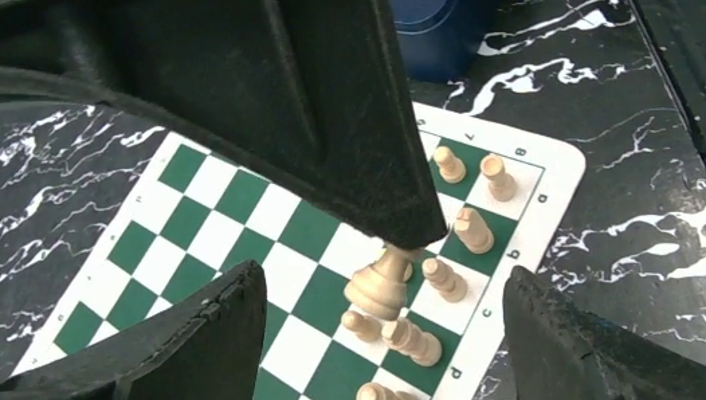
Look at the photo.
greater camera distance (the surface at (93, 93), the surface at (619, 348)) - the surface at (93, 93)
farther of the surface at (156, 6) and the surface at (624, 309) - the surface at (624, 309)
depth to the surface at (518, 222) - 33.3 cm
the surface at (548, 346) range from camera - 10.4 cm
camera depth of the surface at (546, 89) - 36.5 cm
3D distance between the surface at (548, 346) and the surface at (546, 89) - 29.3 cm
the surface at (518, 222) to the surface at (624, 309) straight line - 7.6 cm
